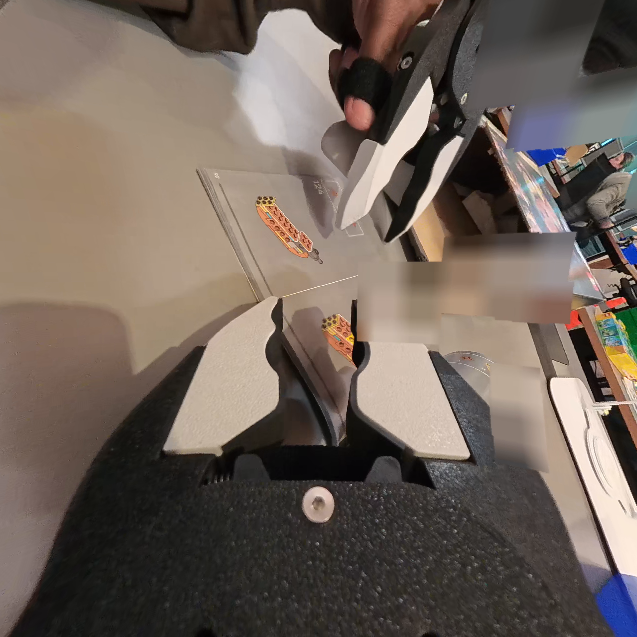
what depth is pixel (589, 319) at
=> 127.6 cm.
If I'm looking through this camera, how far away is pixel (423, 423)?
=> 6.9 cm.
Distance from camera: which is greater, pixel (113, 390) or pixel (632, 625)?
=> Pixel (632, 625).
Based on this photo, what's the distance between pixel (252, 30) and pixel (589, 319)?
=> 173.4 cm.
